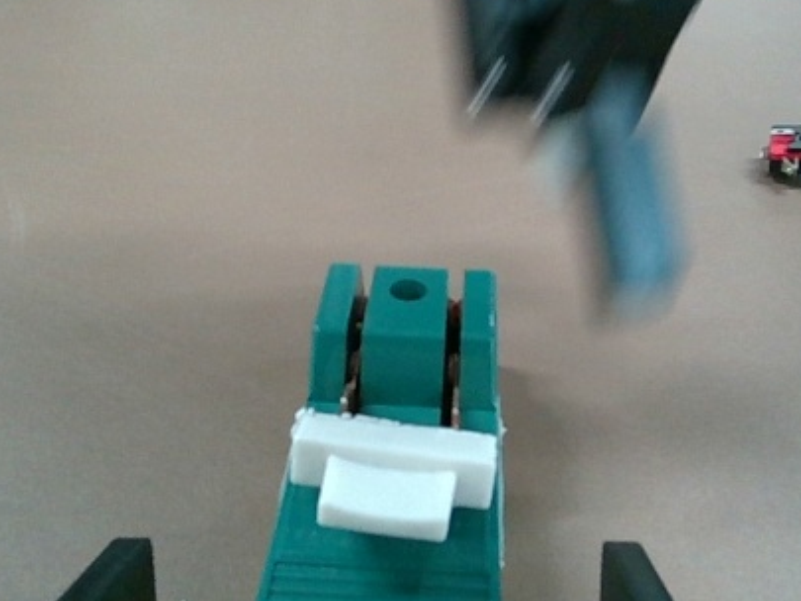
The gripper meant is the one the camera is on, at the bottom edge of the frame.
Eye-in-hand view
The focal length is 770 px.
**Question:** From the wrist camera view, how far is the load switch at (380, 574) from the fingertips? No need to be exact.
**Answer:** 0.03 m

